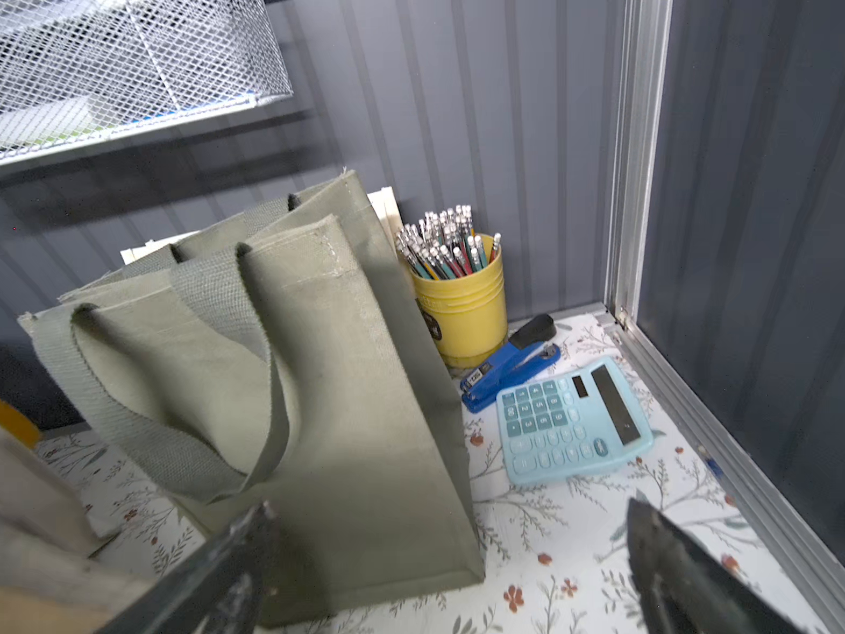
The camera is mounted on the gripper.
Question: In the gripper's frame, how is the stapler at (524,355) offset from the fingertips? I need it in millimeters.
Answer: The hand-frame displacement from the fingertips to the stapler at (524,355) is 88 millimeters right, 163 millimeters down and 336 millimeters forward.

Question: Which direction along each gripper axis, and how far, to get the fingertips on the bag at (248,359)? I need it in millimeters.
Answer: In the end effector's own frame, reaching the bag at (248,359) takes a move of 128 millimeters left, 33 millimeters down and 124 millimeters forward.

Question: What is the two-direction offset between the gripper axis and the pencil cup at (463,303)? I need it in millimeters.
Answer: It's 8 millimeters right and 87 millimeters down in the gripper's frame.

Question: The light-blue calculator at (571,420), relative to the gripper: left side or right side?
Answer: The light-blue calculator at (571,420)? right.

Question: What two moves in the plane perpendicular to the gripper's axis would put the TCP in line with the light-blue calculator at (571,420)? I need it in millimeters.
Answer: Go 127 millimeters right and 186 millimeters down.

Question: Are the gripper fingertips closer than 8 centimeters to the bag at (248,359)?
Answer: No

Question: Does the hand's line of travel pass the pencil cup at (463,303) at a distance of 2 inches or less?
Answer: No

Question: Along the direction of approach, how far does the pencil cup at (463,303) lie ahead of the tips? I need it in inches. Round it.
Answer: Estimated 13 inches.

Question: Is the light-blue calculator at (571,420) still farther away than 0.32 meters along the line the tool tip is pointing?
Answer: No

